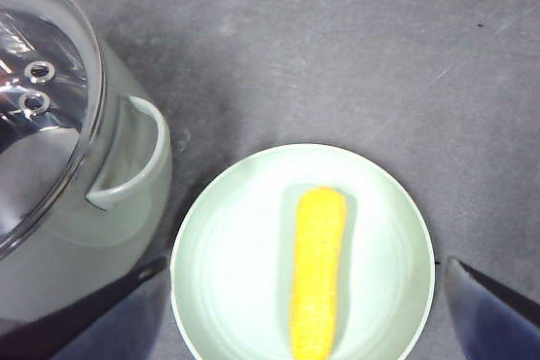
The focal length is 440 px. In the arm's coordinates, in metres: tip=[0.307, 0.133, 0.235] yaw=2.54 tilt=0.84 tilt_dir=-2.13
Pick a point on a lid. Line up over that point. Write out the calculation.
Lid: at (46, 83)
Where the gripper would land: (317, 344)
Offset right in the image ≈ -0.219 m
Offset up in the image ≈ 0.193 m
Image right, in the arm's axes = (cos(yaw), sin(yaw)) = (cos(2.54), sin(2.54)) = (-0.824, 0.566)
Image up, in the arm's axes = (-sin(yaw), cos(yaw)) = (-0.566, -0.824)
Move = offset right × image right + offset up × image up = -0.219 × (-0.824, 0.566) + 0.193 × (-0.566, -0.824) = (0.071, -0.283) m
Target = tip + move = (0.307, 0.133) + (0.071, -0.283) = (0.378, -0.150) m
Length of the move = √(0.071² + (-0.283)²) = 0.292 m
Lined up already (within 0.02 m)? 0.292 ≥ 0.02, so no
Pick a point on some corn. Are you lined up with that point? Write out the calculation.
Corn: at (321, 211)
Where the gripper would land: (317, 344)
Offset right in the image ≈ 0.003 m
Offset up in the image ≈ 0.094 m
Image right, in the arm's axes = (cos(yaw), sin(yaw)) = (cos(2.54), sin(2.54)) = (-0.824, 0.566)
Image up, in the arm's axes = (-sin(yaw), cos(yaw)) = (-0.566, -0.824)
Move = offset right × image right + offset up × image up = 0.003 × (-0.824, 0.566) + 0.094 × (-0.566, -0.824) = (-0.056, -0.076) m
Target = tip + move = (0.307, 0.133) + (-0.056, -0.076) = (0.251, 0.057) m
Length of the move = √((-0.056)² + (-0.076)²) = 0.094 m
Lined up (within 0.02 m)? 0.094 ≥ 0.02, so no
